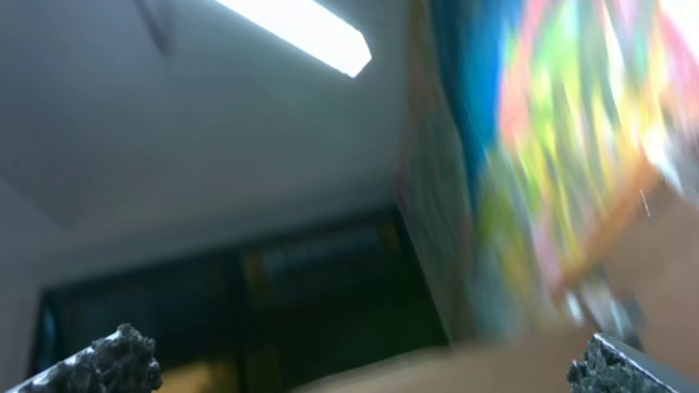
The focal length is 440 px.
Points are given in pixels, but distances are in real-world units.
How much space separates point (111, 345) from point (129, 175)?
92.34 inches

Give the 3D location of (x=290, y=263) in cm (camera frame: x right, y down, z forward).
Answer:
(-38.1, 43.2, 286.7)

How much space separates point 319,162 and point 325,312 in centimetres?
95.8

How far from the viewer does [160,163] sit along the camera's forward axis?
2155mm

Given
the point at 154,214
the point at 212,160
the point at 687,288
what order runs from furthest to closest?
the point at 154,214
the point at 212,160
the point at 687,288

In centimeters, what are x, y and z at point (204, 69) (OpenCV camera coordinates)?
(-57.1, -50.3, 174.6)

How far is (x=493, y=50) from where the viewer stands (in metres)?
1.102

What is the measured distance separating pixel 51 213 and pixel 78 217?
0.120 m

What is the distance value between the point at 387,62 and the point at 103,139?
4.213 ft

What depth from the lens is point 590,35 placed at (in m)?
0.759

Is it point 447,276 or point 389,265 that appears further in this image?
point 389,265

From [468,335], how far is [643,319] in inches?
49.05

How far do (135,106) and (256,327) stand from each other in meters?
1.494

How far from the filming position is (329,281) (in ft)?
9.146

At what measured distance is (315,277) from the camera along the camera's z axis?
2.805m

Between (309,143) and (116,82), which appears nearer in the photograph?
(116,82)

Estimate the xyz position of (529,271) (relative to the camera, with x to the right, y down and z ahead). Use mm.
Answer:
(526, 218, 1246)

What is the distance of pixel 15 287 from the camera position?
2785mm

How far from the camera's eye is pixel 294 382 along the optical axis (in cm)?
254.6

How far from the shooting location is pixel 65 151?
6.453ft

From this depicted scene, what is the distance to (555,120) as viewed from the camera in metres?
0.923

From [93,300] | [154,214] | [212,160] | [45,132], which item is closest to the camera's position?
[45,132]

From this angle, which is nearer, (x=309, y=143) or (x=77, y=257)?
(x=309, y=143)
